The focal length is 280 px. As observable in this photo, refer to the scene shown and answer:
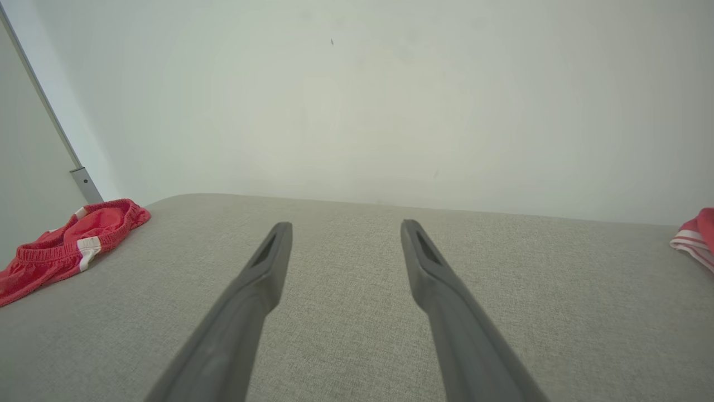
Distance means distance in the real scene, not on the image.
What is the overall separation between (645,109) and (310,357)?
530 mm

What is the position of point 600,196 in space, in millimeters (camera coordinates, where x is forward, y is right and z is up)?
(429, 387, 38)

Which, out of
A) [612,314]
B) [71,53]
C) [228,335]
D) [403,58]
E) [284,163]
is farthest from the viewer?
[71,53]

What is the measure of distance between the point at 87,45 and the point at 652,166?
133.1 cm

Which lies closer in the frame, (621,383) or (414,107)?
(621,383)

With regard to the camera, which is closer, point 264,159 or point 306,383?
point 306,383

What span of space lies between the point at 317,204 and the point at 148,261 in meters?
0.24

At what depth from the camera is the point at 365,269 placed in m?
0.27

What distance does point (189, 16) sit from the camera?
57.6cm

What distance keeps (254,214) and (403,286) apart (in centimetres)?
27.8

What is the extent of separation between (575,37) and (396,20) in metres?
0.26

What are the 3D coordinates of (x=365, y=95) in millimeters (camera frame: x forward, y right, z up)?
(505, 13, 231)

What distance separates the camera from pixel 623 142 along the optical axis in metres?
0.39

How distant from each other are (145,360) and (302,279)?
5.41 inches

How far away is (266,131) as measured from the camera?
62.5cm

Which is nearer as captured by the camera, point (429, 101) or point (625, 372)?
point (625, 372)

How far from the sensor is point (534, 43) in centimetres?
38.2

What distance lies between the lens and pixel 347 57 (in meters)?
0.49

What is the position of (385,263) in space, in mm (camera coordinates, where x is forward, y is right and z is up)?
(273, 27, -42)

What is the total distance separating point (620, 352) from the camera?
0.17 m

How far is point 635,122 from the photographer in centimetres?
37.4

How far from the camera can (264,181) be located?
0.69m

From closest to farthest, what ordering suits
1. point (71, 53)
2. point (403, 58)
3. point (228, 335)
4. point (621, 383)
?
point (228, 335) < point (621, 383) < point (403, 58) < point (71, 53)
